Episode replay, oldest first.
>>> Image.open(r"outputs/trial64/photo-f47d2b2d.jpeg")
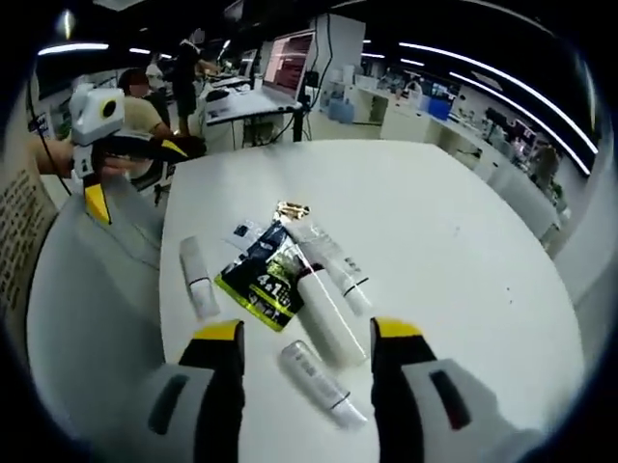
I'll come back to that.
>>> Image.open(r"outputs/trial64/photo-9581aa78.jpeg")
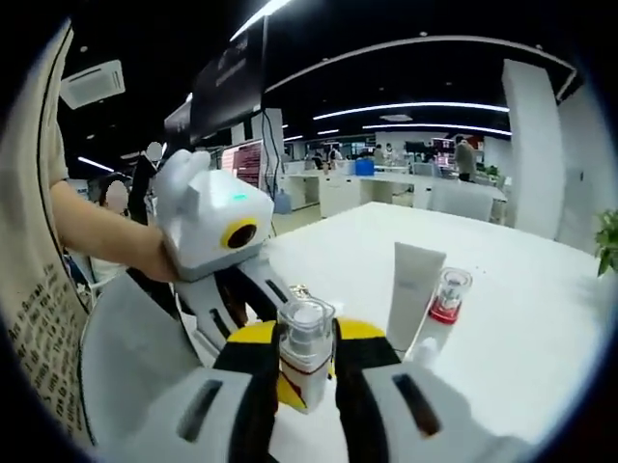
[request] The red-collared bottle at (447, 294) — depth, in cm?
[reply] The depth is 16.6 cm.
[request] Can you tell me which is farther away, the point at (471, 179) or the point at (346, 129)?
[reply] Looks like the point at (346, 129).
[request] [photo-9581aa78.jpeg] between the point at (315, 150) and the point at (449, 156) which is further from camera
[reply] The point at (315, 150), by depth.
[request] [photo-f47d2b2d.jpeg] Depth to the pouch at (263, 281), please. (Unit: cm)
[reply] Estimated at 26.0 cm.
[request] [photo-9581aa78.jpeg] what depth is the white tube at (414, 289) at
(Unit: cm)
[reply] About 19.8 cm from the camera.
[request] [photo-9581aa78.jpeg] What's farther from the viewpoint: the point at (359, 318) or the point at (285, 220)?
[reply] The point at (285, 220) is the more distant one.
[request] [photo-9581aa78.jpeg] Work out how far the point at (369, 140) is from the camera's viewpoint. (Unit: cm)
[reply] 496.5 cm or so.
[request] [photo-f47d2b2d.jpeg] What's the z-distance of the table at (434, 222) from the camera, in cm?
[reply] It's about 39.2 cm away.
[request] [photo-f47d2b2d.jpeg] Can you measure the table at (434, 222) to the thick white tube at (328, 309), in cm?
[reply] Straight line: 33.5 cm.
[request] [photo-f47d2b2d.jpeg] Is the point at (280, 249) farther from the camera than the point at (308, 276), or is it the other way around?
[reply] The point at (280, 249) is the farther one.
